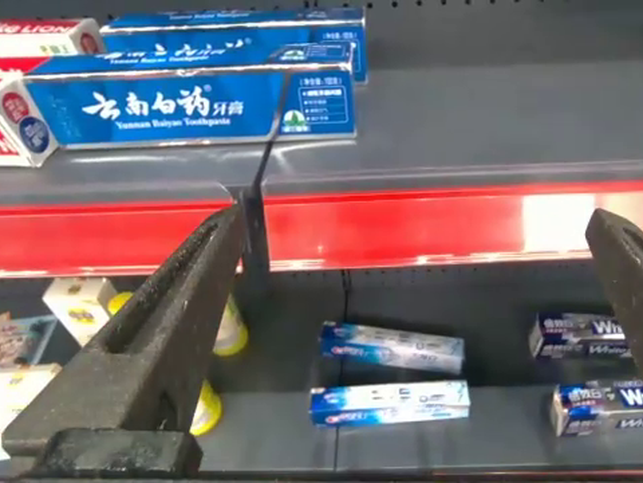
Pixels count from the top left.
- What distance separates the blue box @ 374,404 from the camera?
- About 552 mm.
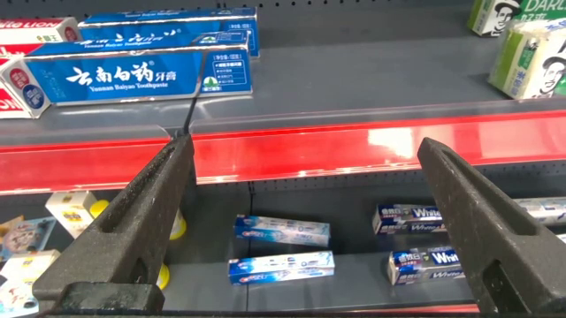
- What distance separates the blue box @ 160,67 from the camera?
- About 243 mm.
